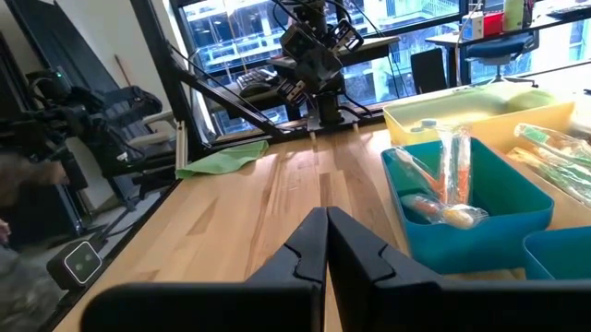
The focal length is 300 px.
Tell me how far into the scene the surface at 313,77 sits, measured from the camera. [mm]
I'd estimate 535 millimetres.
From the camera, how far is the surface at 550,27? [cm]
204.8 centimetres.
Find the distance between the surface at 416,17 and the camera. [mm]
The camera is 3481 millimetres from the surface at 416,17.
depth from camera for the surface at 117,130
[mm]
The camera is 812 millimetres from the surface at 117,130.
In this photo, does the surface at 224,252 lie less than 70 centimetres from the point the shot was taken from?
Yes
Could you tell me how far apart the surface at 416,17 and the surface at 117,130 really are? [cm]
Just about 363.9 centimetres.
